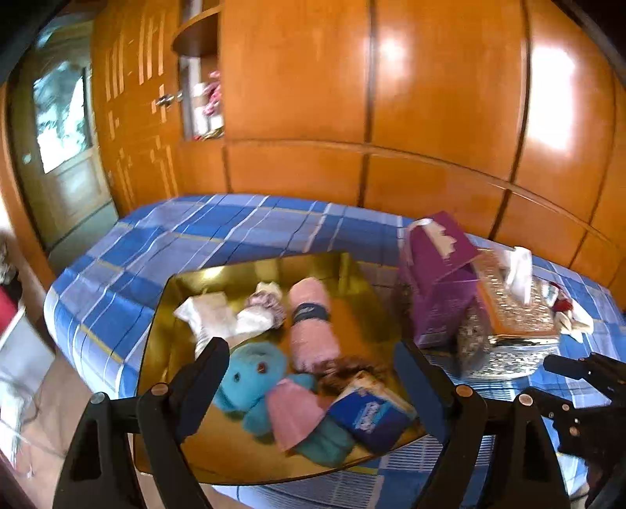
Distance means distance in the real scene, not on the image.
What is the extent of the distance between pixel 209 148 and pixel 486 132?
2.429 feet

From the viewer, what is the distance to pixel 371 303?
11.55 inches

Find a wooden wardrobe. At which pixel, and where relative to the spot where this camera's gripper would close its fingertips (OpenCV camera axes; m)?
(430, 98), offset (0.262, -0.415, 0.241)

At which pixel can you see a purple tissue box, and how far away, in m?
(438, 274), 0.204 m

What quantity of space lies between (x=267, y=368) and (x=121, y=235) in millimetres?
616

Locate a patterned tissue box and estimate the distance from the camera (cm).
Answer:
(513, 313), 18.7 cm

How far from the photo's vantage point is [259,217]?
53.8 cm

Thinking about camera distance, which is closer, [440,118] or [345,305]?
[345,305]

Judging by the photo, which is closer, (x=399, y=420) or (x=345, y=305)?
(x=399, y=420)

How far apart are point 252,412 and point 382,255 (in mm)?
341

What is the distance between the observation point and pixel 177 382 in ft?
0.23

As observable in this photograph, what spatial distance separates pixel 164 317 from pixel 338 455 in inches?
10.51

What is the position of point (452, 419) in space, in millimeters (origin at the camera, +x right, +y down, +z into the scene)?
(47, 48, 58)

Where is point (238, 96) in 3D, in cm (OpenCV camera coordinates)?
(-18.8, -45.7, 47.7)

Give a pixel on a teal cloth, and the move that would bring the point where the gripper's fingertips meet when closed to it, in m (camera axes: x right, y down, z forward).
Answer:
[329,444], offset (0.017, 0.117, 0.043)

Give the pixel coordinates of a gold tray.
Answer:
[188, 450]

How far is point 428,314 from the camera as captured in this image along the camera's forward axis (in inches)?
9.08

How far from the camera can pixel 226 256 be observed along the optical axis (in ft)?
1.41

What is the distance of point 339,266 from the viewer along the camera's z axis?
0.37m

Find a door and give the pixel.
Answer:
[67, 157]

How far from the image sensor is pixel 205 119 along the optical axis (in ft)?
2.71

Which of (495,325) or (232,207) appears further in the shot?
(232,207)

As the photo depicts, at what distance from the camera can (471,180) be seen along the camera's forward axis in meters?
0.45
